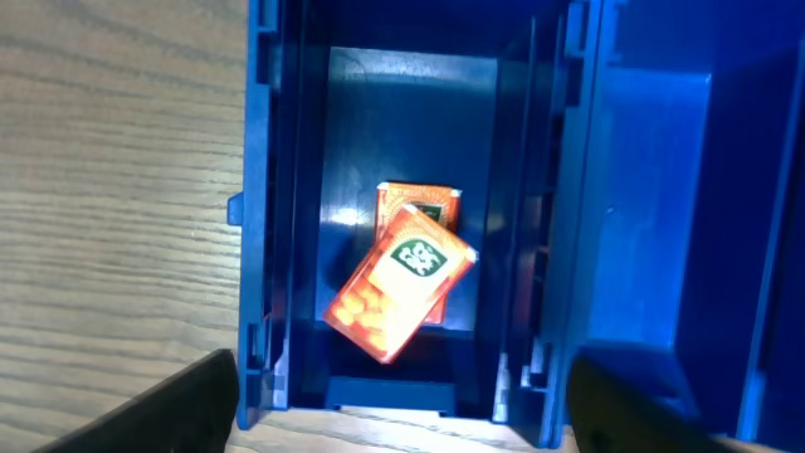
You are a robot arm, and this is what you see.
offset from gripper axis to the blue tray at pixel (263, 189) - left 37 millimeters; up 36 millimeters
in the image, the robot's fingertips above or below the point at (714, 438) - above
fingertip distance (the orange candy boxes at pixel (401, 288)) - 59 millimeters
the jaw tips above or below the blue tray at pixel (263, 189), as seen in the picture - below
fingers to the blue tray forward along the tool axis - 29 millimeters
